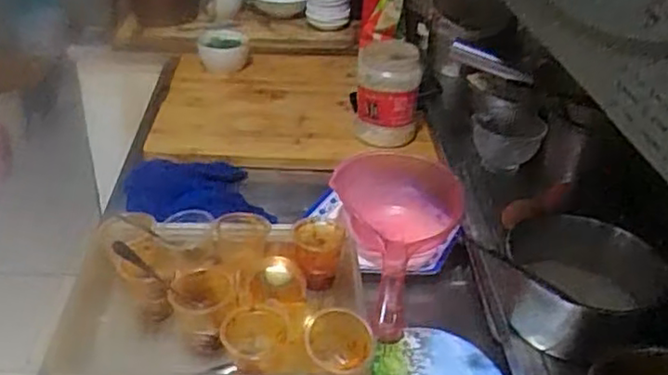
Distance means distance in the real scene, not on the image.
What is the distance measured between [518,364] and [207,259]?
0.369 m

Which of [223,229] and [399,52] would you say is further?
[399,52]

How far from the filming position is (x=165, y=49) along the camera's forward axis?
1444mm

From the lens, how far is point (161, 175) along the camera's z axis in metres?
1.017

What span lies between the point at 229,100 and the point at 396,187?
0.414 meters

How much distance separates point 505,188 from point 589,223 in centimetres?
24.8

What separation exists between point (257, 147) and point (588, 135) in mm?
491

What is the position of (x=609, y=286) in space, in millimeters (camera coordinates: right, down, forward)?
(306, 111, 778)

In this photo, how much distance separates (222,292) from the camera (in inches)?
28.14

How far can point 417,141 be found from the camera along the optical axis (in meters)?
1.161

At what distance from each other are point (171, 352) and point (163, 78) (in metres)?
0.804

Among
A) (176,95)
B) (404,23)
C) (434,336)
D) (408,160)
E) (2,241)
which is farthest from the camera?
(2,241)

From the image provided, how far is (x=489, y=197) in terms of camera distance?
3.371 feet

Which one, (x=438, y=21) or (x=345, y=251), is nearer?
(x=345, y=251)

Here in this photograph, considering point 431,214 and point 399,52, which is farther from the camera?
point 399,52

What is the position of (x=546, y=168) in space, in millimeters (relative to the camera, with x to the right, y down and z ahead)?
(304, -27, 992)

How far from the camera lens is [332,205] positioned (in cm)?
95.9

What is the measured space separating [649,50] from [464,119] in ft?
2.740

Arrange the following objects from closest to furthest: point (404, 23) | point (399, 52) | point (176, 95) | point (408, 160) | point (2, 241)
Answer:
point (408, 160) → point (399, 52) → point (176, 95) → point (404, 23) → point (2, 241)

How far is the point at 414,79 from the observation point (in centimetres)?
106.6

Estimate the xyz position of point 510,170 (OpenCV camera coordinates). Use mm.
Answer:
(258, -25, 1011)

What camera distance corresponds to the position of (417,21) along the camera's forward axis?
55.25 inches

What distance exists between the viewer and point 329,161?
3.504 ft
